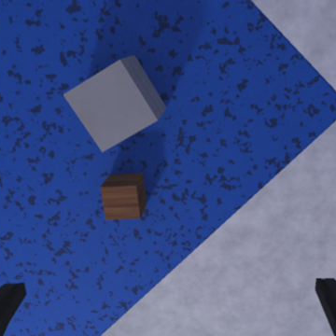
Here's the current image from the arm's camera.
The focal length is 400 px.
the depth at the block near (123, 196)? 41.1cm
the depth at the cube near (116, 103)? 35.7cm
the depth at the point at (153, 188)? 44.3cm
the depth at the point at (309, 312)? 133.4cm
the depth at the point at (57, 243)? 48.1cm
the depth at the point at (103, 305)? 50.3cm
